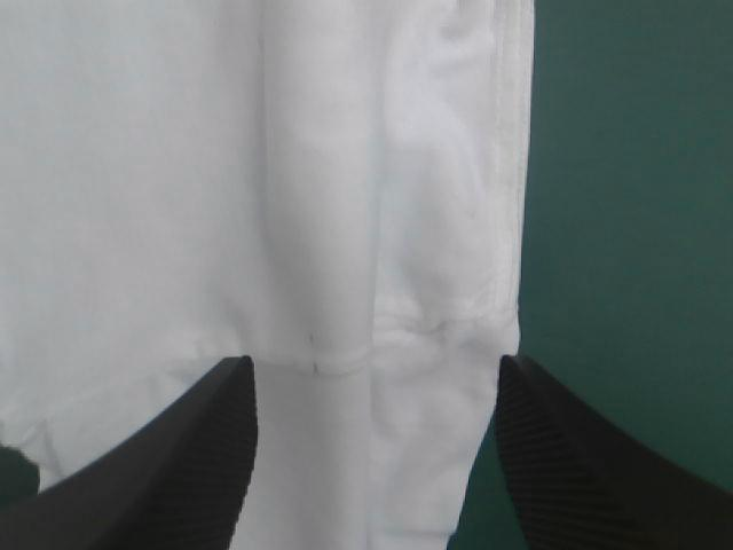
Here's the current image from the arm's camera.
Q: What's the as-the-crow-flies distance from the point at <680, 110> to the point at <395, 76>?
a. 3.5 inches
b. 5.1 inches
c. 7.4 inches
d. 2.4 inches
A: a
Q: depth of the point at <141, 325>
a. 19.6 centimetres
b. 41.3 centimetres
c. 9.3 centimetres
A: a
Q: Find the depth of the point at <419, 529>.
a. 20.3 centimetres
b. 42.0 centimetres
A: a
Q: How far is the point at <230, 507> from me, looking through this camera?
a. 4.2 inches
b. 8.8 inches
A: a
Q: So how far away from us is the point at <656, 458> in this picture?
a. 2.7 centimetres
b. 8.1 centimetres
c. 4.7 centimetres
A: b
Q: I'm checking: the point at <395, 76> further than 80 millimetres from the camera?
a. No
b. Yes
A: b
